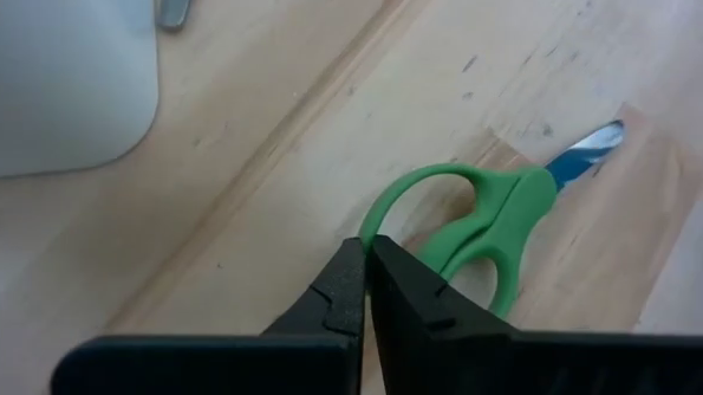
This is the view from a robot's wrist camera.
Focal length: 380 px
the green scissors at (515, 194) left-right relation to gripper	right
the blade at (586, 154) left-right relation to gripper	right
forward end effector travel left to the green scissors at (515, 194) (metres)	0.019
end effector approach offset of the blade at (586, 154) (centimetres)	4.1
